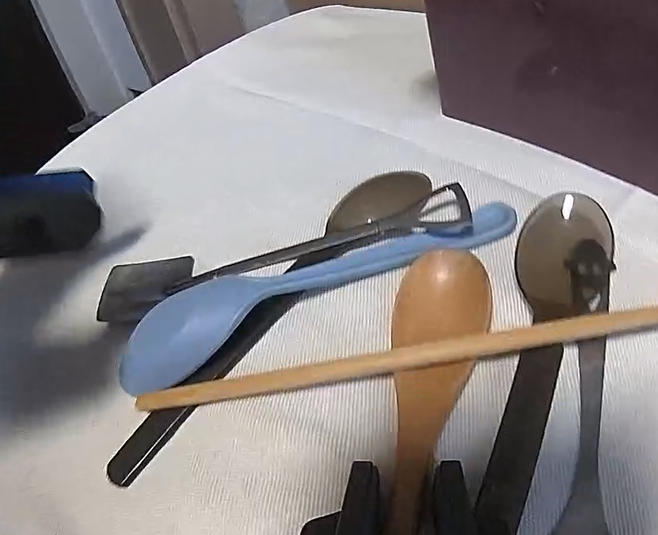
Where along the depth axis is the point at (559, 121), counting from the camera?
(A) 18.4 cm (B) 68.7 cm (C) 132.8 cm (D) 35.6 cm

(A) 18.4 cm

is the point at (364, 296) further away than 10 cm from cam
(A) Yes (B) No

(A) Yes

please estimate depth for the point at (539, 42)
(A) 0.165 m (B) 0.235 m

(A) 0.165 m

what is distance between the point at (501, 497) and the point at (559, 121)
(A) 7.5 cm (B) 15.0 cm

(B) 15.0 cm

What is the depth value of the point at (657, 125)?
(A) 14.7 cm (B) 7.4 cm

(A) 14.7 cm

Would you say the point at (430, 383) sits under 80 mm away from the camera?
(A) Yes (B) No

(B) No

